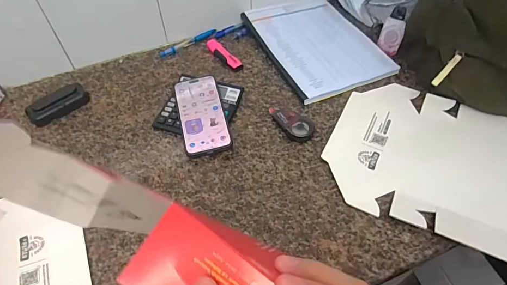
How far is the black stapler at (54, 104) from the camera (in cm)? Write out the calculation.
Edge pixels: (28, 119), (85, 90)
True size ≈ 11.6 cm
Apparent size = √((85 - 28)² + (119 - 90)²) = 64 px
Focal length ≈ 320 px
Depth = focal length · true size / apparent size = 320 · 11.6 / 64 = 58.0 cm
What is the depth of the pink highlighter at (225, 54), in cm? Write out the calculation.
Edge pixels: (207, 40), (240, 70)
True size ≈ 9.1 cm
Apparent size = √((240 - 207)² + (70 - 40)²) = 45 px
Depth = focal length · true size / apparent size = 320 · 9.1 / 45 = 64.7 cm
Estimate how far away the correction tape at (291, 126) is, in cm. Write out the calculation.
Edge pixels: (268, 111), (314, 132)
True size ≈ 8.7 cm
Apparent size = √((314 - 268)² + (132 - 111)²) = 51 px
Depth = focal length · true size / apparent size = 320 · 8.7 / 51 = 54.6 cm
